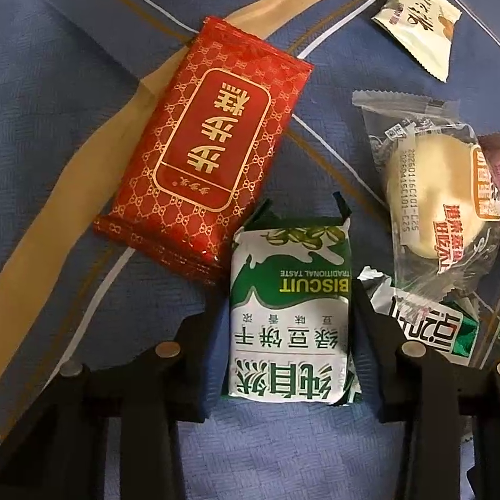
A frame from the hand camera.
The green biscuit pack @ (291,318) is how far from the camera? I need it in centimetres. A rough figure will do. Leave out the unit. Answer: 10
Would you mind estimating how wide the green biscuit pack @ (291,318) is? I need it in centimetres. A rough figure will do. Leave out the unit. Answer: 4
